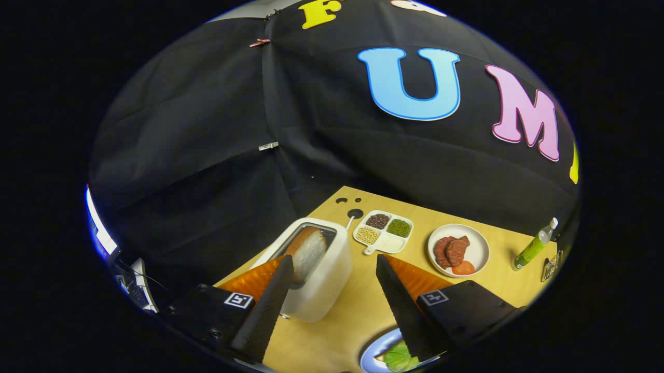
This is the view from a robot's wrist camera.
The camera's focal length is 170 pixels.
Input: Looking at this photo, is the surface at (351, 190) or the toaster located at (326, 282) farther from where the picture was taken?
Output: surface at (351, 190)
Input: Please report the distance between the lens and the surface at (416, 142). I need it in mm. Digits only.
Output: 493
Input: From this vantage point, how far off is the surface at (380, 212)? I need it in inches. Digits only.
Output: 20.9
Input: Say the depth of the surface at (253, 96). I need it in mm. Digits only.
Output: 592
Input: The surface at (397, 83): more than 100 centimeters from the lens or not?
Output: No.
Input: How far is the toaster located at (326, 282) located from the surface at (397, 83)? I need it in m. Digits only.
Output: 0.611
